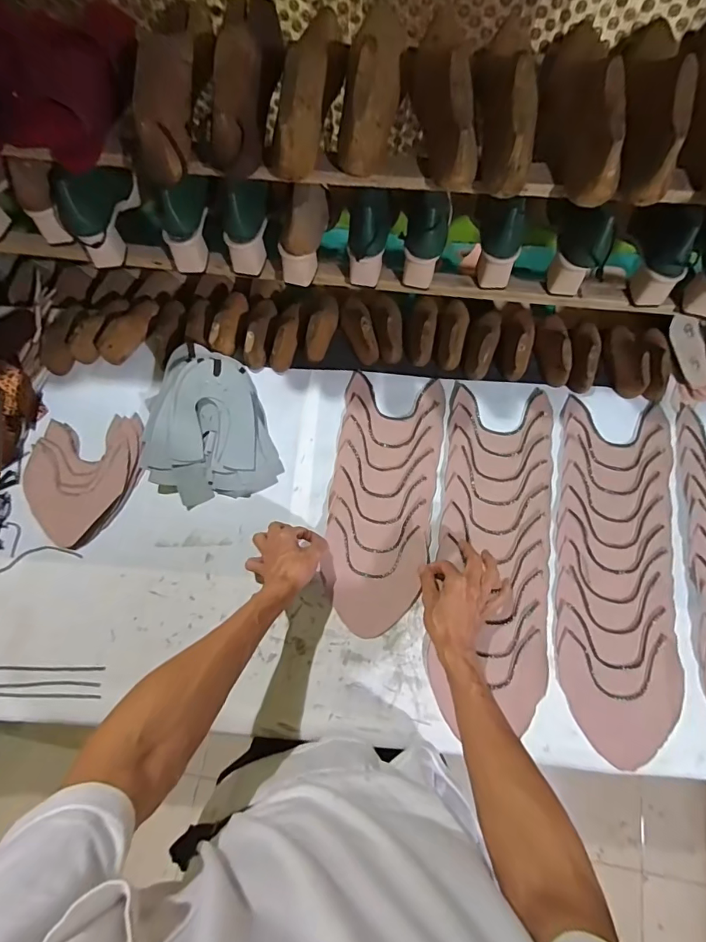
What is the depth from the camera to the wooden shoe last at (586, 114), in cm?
51.1
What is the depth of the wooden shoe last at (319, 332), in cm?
79.6
